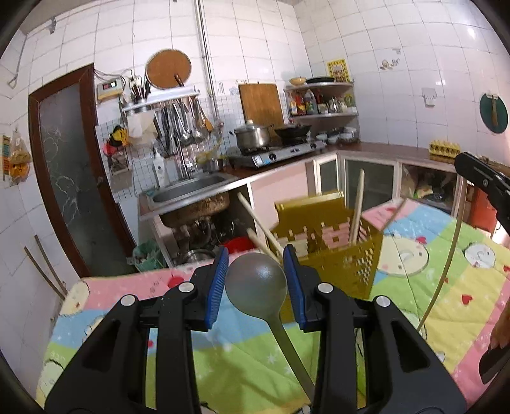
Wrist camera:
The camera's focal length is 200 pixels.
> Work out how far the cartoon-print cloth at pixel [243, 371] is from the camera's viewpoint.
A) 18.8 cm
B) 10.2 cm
A
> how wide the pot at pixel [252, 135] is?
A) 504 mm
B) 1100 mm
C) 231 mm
C
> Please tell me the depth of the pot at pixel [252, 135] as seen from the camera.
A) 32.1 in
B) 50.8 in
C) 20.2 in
B
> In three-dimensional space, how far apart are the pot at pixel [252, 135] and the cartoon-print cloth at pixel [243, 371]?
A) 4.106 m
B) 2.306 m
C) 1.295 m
C
